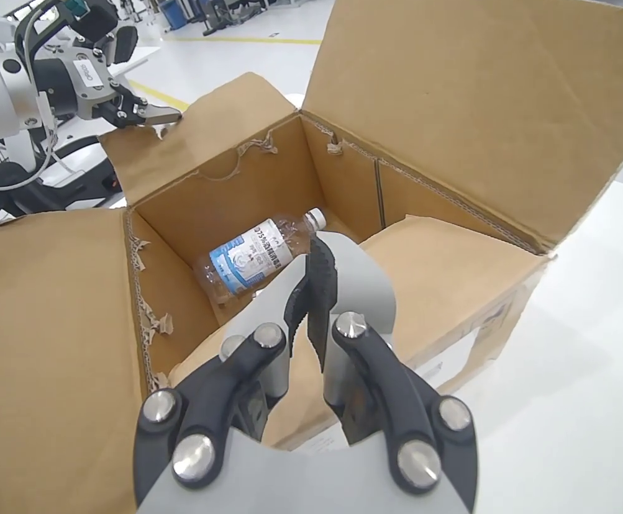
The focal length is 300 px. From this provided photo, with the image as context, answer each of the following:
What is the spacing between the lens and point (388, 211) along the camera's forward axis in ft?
0.981

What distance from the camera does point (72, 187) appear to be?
70.77 inches

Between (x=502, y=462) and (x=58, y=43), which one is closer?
(x=502, y=462)

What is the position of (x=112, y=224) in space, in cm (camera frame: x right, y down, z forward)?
(-20.5, -3.3, 30.1)

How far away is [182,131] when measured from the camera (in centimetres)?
37.3

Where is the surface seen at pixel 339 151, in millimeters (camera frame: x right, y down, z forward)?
(28, -114, 323)

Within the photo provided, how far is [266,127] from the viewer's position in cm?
36.1

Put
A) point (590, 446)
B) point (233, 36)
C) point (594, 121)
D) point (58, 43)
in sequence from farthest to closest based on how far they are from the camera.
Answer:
point (233, 36) → point (58, 43) → point (590, 446) → point (594, 121)

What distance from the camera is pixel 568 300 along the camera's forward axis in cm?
28.9

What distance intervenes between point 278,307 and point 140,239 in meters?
0.271

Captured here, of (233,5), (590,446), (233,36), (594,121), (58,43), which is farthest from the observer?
(233,5)

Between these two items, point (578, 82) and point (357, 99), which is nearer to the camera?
point (578, 82)

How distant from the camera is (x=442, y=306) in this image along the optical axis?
0.166 meters

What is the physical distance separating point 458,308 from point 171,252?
344 millimetres

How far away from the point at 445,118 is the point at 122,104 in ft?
1.166

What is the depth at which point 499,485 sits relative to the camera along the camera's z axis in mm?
221

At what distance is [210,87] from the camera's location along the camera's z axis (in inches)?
116.23

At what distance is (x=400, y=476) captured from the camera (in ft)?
0.178

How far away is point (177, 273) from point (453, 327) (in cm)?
31.1

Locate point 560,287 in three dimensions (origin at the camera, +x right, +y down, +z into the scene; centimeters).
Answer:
(25.8, 3.2, 29.8)

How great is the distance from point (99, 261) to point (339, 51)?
0.318 meters

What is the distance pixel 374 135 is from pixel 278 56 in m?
3.323

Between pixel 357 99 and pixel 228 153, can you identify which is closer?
pixel 357 99
